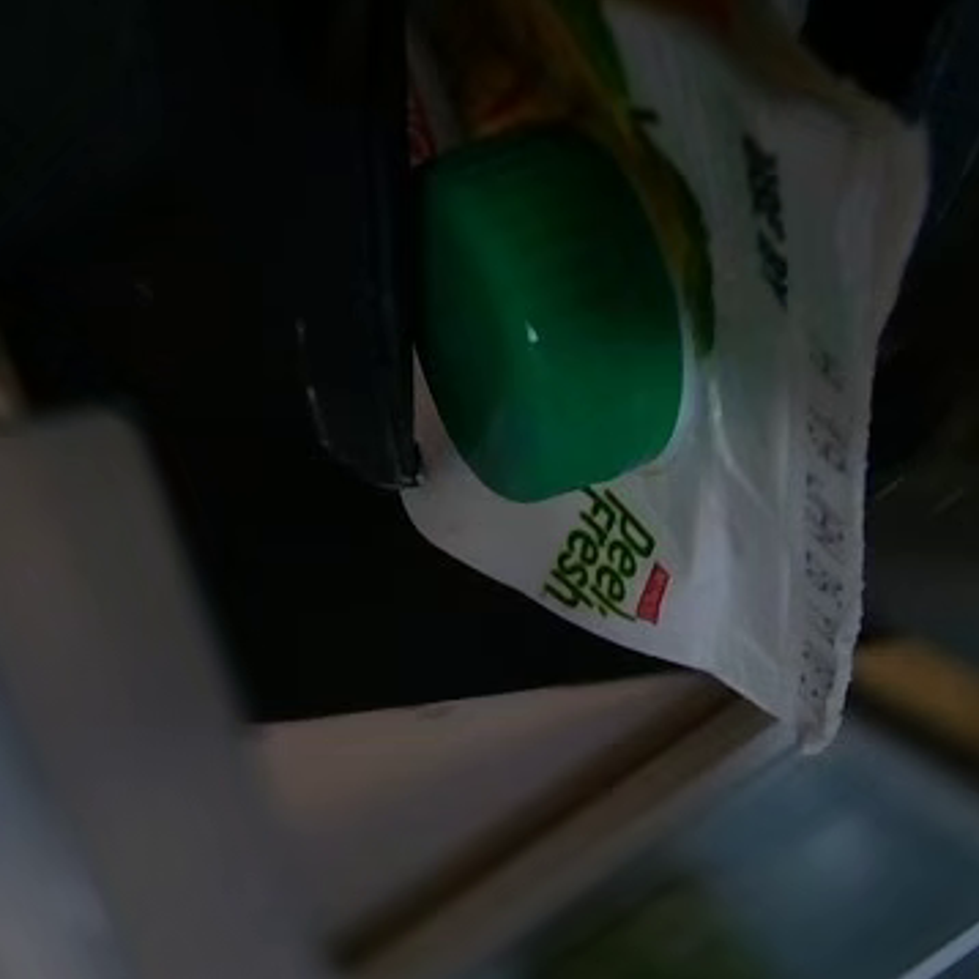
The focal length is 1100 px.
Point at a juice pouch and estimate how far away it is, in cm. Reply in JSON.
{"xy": [715, 602], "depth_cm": 9.3}
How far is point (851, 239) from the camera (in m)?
0.065
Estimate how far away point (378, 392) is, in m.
0.082
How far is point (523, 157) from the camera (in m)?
0.073
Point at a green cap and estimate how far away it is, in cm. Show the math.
Position in the image: (556, 348)
Edge pixels: (494, 140), (593, 481)
Size in the image = sqrt((593 - 494)^2 + (481 - 140)^2) = 355 px
True size: about 2.5 cm
Depth = focal length * true size / size in the image = 1100 * 2.5 / 355 = 7.7 cm
